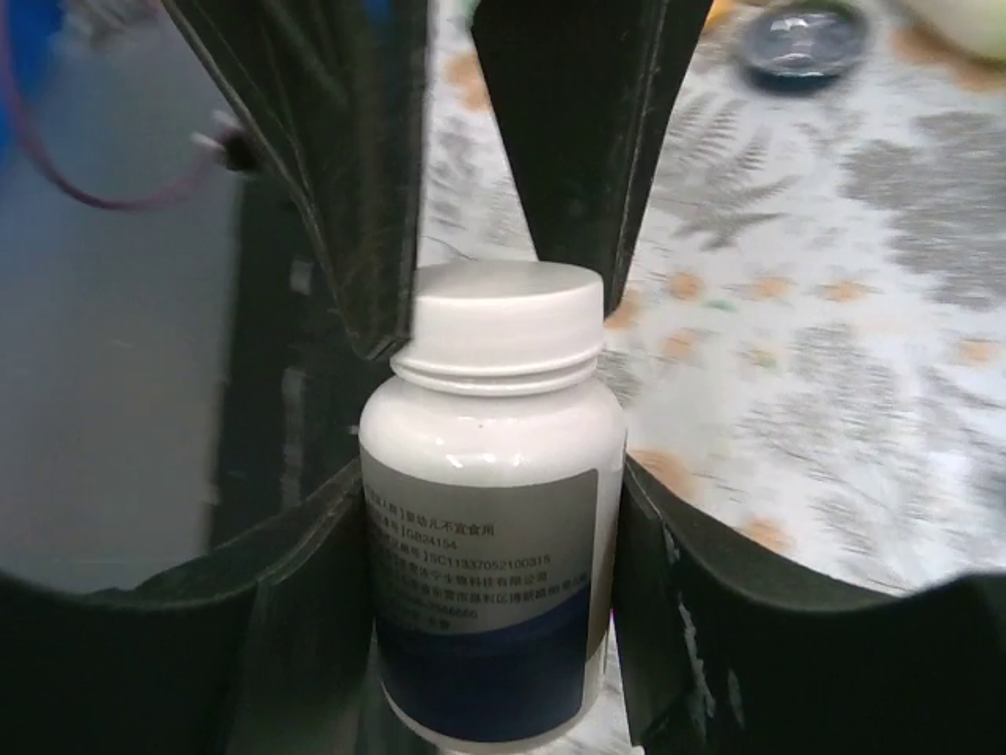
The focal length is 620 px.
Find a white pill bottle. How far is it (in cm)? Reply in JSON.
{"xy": [494, 433], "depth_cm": 9.8}
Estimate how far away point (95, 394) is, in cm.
41.3
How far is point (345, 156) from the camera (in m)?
0.092
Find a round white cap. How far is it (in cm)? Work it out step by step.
Position in the image: (491, 318)
Edges: (414, 319), (602, 319)
Span in the image = 602 - 414 = 188 px
Physical span ≈ 3.1 cm
Depth = focal length * physical span / span in the image = 620 * 3.1 / 188 = 10.2 cm
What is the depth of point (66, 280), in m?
0.478
